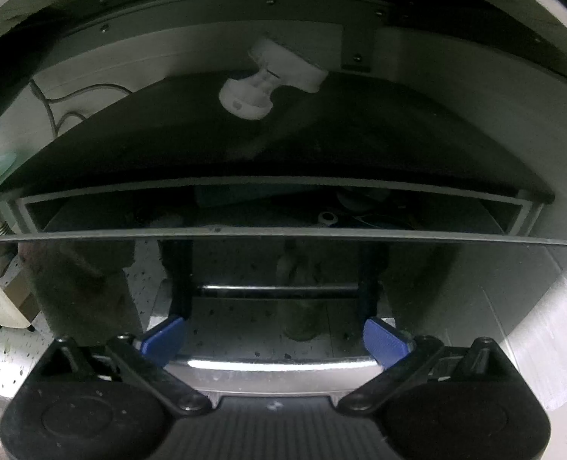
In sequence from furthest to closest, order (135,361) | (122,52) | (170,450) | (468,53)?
(122,52) → (468,53) → (135,361) → (170,450)

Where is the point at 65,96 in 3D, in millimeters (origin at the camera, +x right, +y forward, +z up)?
(-529, 481, 345)

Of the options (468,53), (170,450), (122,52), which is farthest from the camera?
(122,52)

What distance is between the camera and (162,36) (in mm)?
443

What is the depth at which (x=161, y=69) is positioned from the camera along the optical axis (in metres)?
0.491

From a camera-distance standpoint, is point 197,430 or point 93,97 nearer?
point 197,430

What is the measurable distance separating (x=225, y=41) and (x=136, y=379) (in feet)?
1.942

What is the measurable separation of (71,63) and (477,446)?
796mm

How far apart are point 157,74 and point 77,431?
639 millimetres

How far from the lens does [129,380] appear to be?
0.061 metres

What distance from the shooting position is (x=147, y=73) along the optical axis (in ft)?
1.613

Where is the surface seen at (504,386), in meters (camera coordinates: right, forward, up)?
(0.058, 0.047, -0.038)

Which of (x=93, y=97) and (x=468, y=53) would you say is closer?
(x=468, y=53)

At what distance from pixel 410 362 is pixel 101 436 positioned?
0.079 metres

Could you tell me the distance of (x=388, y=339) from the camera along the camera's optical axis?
0.098 metres

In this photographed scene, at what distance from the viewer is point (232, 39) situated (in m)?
0.466

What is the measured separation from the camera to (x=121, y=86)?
0.499 metres

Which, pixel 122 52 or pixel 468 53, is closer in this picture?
pixel 468 53

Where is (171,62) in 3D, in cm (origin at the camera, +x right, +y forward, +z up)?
(-23.2, 48.4, 35.9)

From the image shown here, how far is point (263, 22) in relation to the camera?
1.444ft

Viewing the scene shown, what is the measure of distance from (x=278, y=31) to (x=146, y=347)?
22.54 inches

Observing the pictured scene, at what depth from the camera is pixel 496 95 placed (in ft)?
0.773
